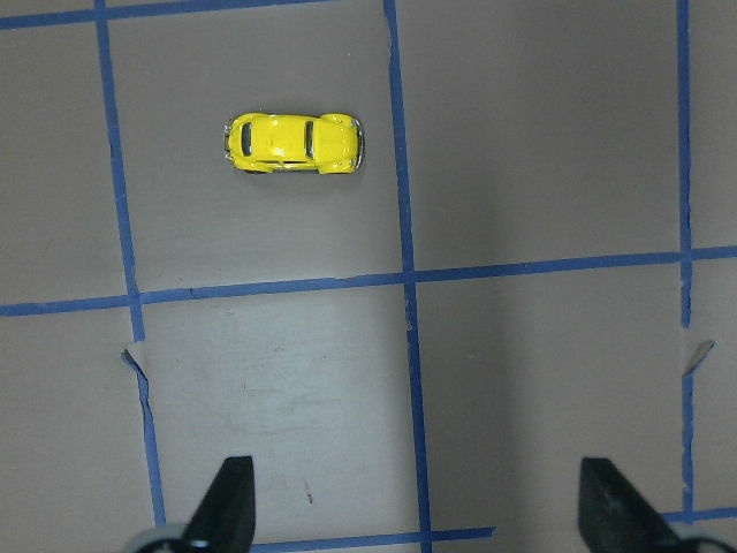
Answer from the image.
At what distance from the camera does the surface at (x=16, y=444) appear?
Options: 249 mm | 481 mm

481 mm

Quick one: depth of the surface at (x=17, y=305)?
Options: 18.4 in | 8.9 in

18.4 in

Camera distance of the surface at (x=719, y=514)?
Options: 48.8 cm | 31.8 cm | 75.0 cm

48.8 cm

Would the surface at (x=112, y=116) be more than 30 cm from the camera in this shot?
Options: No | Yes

Yes

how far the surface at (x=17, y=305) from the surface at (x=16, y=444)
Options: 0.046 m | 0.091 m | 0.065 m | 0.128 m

0.128 m

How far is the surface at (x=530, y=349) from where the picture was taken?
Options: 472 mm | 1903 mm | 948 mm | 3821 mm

472 mm

